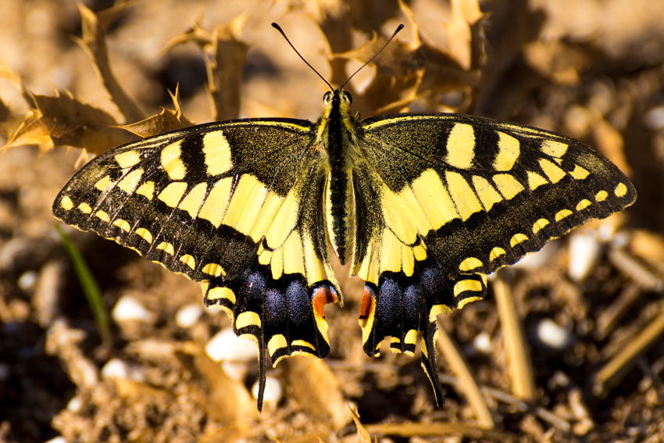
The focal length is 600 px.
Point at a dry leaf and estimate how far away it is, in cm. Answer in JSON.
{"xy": [67, 125], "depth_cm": 7.0}
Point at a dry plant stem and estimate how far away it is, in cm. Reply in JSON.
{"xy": [514, 342], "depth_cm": 8.3}
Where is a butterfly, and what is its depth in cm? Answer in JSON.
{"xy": [345, 211], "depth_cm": 7.7}
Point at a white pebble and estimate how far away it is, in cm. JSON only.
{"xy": [230, 347], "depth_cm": 9.2}
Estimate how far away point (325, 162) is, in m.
0.08
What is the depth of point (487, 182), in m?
0.07
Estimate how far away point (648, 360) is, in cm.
9.0
